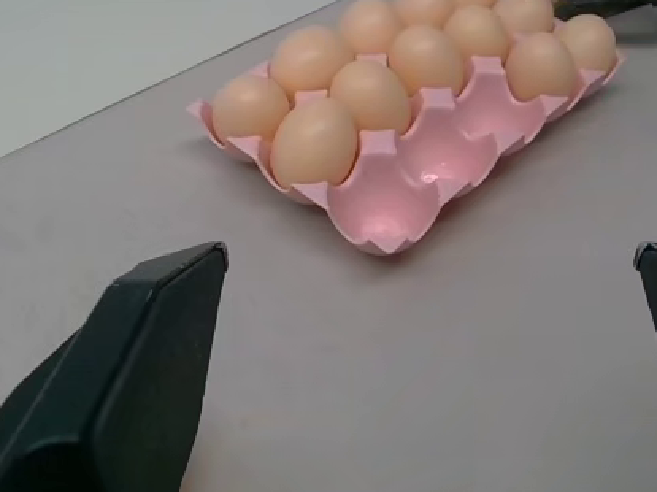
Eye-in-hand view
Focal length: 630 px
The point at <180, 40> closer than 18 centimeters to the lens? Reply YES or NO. NO.
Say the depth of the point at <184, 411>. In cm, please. 8.3
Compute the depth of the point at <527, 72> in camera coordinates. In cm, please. 31.5
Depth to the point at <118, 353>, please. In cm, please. 6.8
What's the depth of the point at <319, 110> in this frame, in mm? 274
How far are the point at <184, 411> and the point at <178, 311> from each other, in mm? 13
